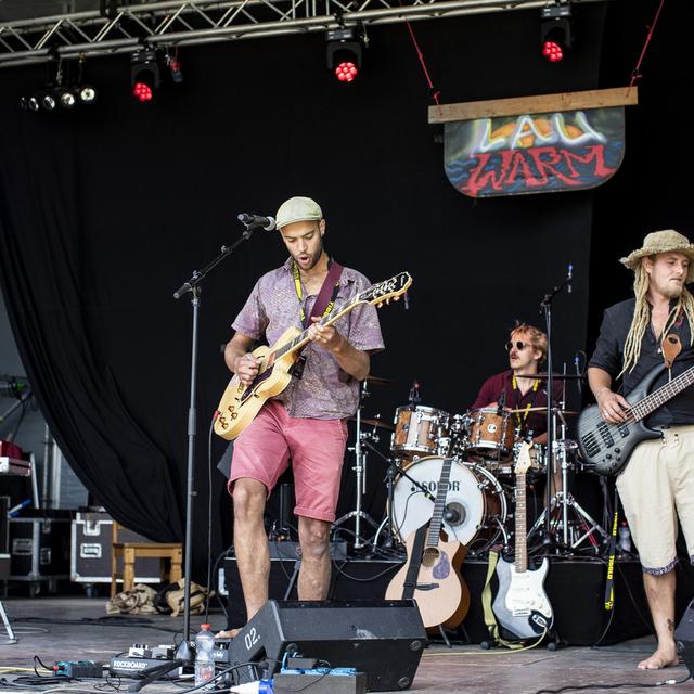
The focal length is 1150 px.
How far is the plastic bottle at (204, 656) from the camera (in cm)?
356.4
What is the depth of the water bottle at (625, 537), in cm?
683.6
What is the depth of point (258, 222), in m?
4.512
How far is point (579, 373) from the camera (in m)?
7.111
